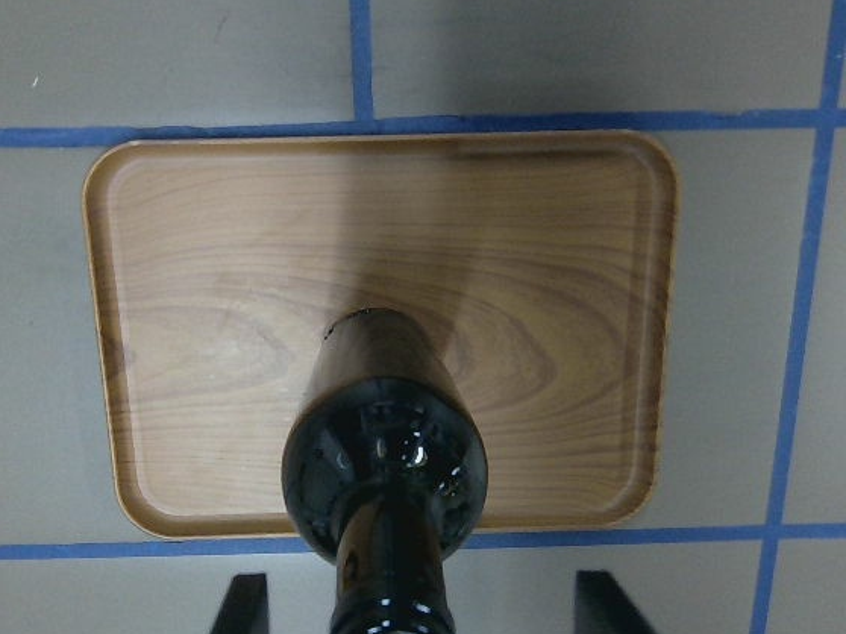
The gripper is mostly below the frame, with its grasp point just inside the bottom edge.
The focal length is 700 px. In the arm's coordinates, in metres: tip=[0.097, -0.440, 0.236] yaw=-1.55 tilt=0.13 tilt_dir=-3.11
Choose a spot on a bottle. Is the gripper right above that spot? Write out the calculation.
Bottle: pixel (385, 475)
Spot straight below the gripper: (419, 604)
Gap right in the image ≈ -0.006 m
Gap up in the image ≈ 0.008 m
Image right, in the arm's axes = (cos(yaw), sin(yaw)) = (cos(-1.55), sin(-1.55)) = (0.021, -1.000)
Image up, in the arm's axes = (-sin(yaw), cos(yaw)) = (1.000, 0.021)
Move = gap right × image right + gap up × image up = -0.006 × (0.021, -1.000) + 0.008 × (1.000, 0.021) = (0.008, 0.006) m
Goal = tip + move = (0.097, -0.440) + (0.008, 0.006) = (0.105, -0.434) m
Length of the move = √(0.008² + 0.006²) = 0.010 m
Lined up (within 0.02 m)? 0.010 < 0.02, so yes
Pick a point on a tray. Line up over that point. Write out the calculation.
Tray: pixel (523, 247)
Spot straight below the gripper: (419, 604)
Gap right in the image ≈ 0.074 m
Gap up in the image ≈ 0.058 m
Image right, in the arm's axes = (cos(yaw), sin(yaw)) = (cos(-1.55), sin(-1.55)) = (0.021, -1.000)
Image up, in the arm's axes = (-sin(yaw), cos(yaw)) = (1.000, 0.021)
Move = gap right × image right + gap up × image up = 0.074 × (0.021, -1.000) + 0.058 × (1.000, 0.021) = (0.060, -0.073) m
Goal = tip + move = (0.097, -0.440) + (0.060, -0.073) = (0.157, -0.513) m
Length of the move = √(0.060² + (-0.073)²) = 0.094 m
Lined up already (within 0.02 m)? 0.094 ≥ 0.02, so no
